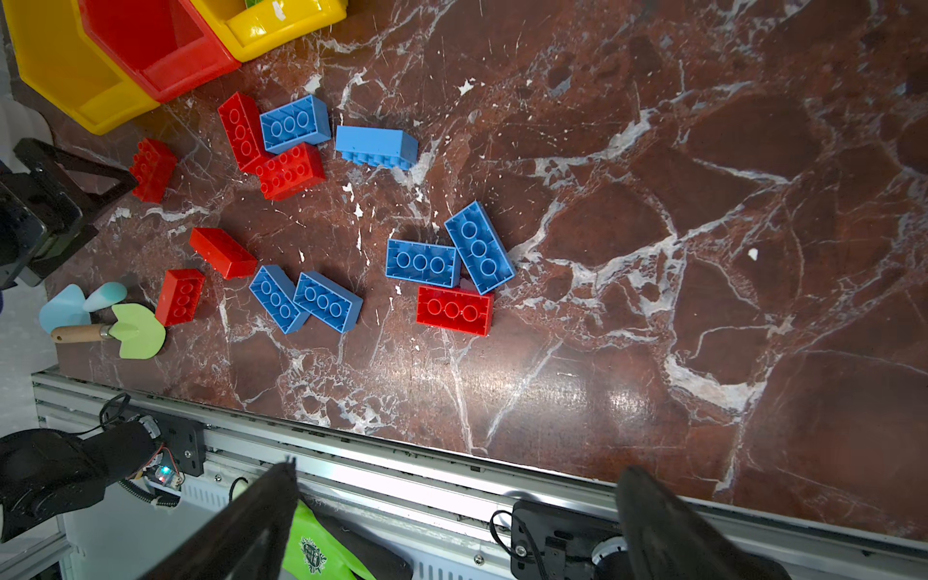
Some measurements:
aligned with the blue brick at pixel 475,238 within 10 mm?

nope

If we only count the gripper's forward direction, how far is the blue brick at pixel 475,238 from the fingertips (millimetres)? A rough figure will do.

approx. 200 mm

In which lateral direction, left or right, does the red lego at pixel 181,288 sit relative to the gripper?

left

How far does the red lego at pixel 181,288 lie from the point of view of this shot (millimetres)? A rough figure will do.

approx. 384 mm

